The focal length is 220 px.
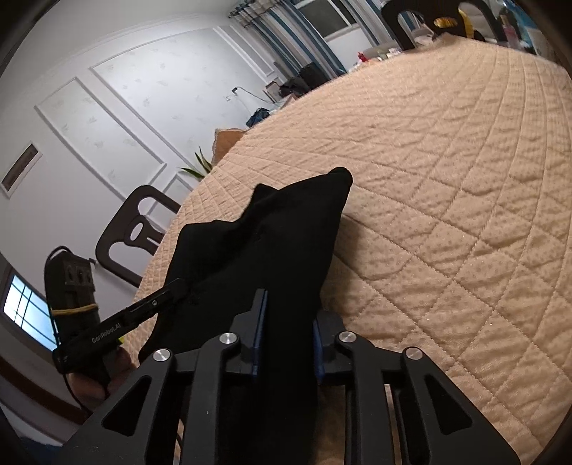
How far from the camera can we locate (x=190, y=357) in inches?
2.80

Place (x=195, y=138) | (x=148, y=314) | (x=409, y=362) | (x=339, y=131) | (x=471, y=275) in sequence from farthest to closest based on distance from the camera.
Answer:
(x=195, y=138), (x=339, y=131), (x=148, y=314), (x=471, y=275), (x=409, y=362)

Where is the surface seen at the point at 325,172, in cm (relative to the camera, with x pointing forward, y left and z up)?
(22.5, -4.4, 7.2)

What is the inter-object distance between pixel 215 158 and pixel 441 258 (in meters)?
0.727

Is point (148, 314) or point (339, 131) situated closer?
point (148, 314)

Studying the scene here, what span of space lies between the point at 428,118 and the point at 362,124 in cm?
9.2

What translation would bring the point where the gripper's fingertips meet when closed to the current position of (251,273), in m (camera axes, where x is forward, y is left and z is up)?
(0.031, 0.025, 0.012)

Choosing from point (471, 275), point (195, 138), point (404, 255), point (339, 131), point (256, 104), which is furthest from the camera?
point (256, 104)

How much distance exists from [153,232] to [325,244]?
0.822 metres

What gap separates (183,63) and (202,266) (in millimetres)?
2746

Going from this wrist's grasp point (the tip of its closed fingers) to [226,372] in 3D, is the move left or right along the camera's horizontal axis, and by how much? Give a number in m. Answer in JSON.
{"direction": "left", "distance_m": 0.021}

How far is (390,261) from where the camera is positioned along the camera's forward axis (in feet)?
0.399

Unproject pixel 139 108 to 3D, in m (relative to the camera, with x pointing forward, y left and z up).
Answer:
(1.336, 1.241, 1.138)

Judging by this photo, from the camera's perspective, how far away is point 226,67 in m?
2.228

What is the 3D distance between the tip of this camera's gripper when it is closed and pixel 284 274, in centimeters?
1.7

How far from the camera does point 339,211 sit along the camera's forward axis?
0.489 ft

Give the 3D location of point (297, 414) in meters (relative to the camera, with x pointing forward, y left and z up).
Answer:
(0.088, -0.007, -0.090)

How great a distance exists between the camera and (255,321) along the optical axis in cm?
9.3

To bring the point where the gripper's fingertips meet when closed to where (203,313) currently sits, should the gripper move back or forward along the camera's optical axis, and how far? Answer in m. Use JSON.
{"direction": "forward", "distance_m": 0.040}

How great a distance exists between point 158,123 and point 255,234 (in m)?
1.959

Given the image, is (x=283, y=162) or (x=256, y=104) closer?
(x=283, y=162)

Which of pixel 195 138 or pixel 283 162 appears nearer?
pixel 283 162

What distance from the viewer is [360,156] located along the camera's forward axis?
20.4cm

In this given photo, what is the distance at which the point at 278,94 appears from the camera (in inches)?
118.10

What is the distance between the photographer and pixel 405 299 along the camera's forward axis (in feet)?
0.334

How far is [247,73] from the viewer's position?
2565mm

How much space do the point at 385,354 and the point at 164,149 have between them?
6.411 feet
